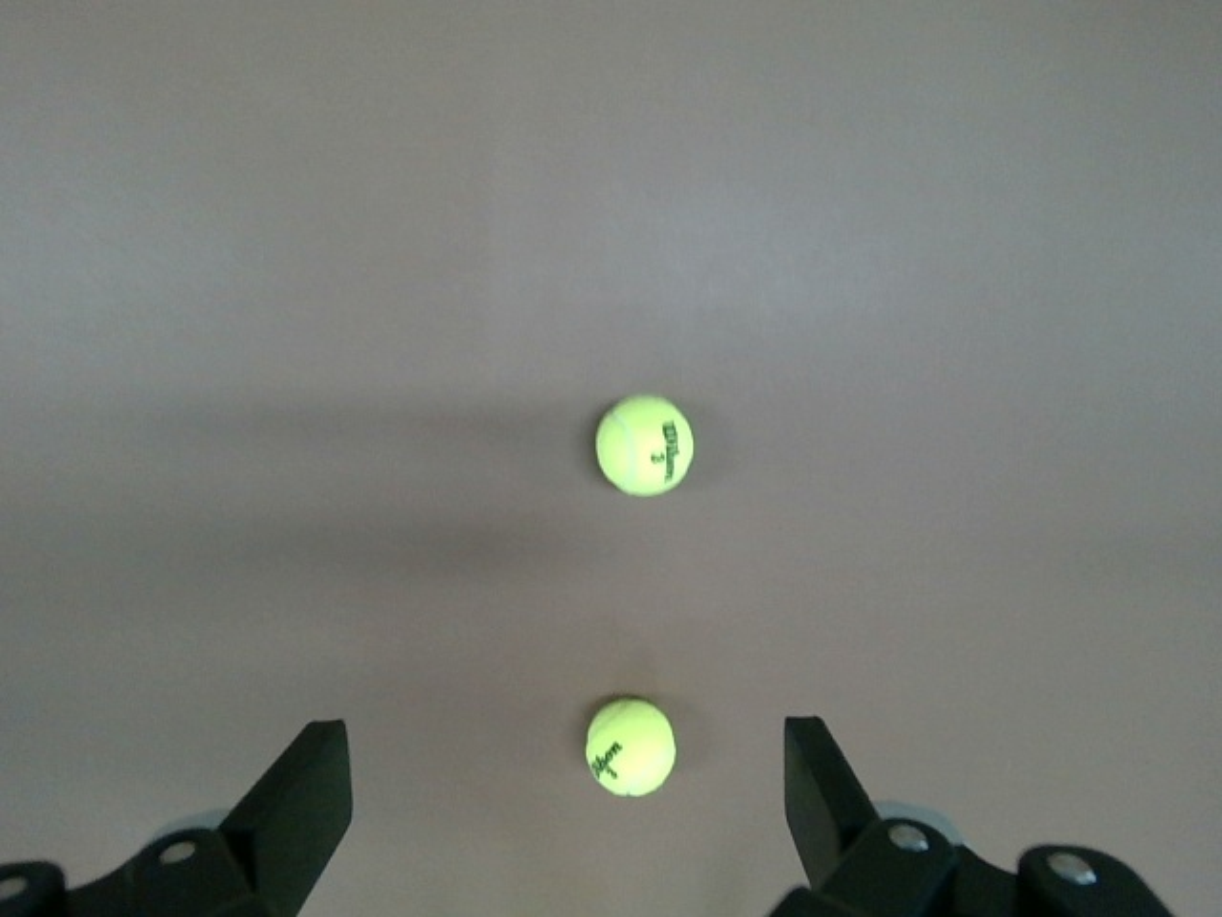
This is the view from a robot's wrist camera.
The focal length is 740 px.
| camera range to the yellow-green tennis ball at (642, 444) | 49.2 centimetres. |
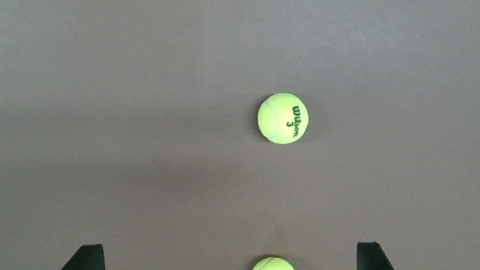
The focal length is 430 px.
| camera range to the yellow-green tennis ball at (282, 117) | 54.8 centimetres. |
